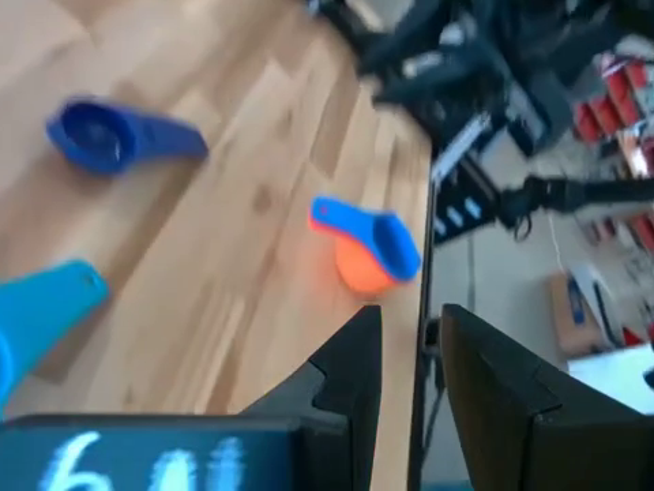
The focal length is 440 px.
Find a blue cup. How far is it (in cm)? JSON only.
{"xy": [108, 135], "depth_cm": 32.3}
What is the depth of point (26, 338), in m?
0.225
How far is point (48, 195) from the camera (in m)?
0.285
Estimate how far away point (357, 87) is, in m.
0.684
